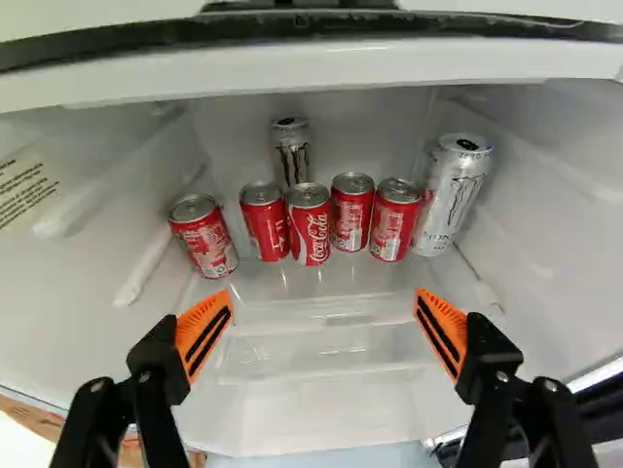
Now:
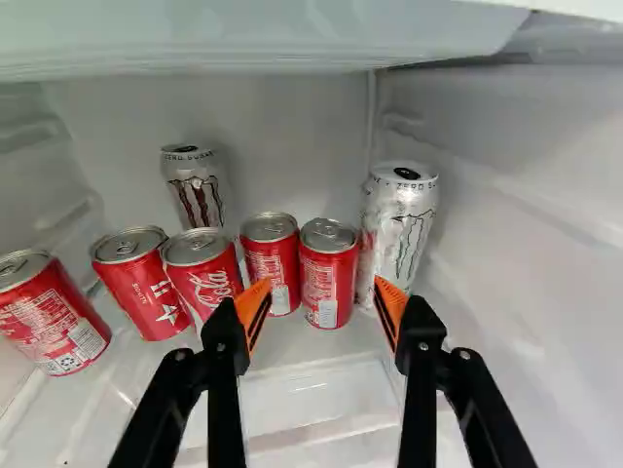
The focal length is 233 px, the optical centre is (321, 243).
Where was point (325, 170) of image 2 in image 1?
[388, 135]
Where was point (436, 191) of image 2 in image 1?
[490, 159]
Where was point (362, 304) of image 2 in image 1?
[415, 246]
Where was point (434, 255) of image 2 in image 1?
[480, 208]
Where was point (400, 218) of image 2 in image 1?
[458, 180]
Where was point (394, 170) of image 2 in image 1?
[457, 141]
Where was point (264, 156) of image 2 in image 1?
[338, 123]
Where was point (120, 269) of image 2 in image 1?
[259, 209]
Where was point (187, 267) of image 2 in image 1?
[305, 209]
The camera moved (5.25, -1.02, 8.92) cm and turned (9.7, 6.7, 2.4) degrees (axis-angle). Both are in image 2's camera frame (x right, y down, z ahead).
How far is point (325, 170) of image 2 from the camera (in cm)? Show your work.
Match in image 1: (388, 135)
Lens distortion: small
With the camera's turn undone = (388, 135) rotated by (-9.7, -6.7, -2.4) degrees = (353, 180)
Parallax in x = 353 - 325 = 28 px
Pixels from centre = 353 - 321 = 32 px
Depth = (focal length · move right - pixels from centre · move ahead) / parallax = (233 · 5.25 - 32 · 8.92) / 28 = (1223.25 - 285.44) / 28 = 937.81 / 28 = 33.5 cm
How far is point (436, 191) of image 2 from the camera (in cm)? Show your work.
Match in image 1: (490, 159)
Lens distortion: small
With the camera's turn undone = (490, 159) rotated by (-9.7, -6.7, -2.4) degrees = (443, 200)
Parallax in y = 200 - 191 = 9 px, too small to triangulate
Estimated depth ≈ 18.4 cm
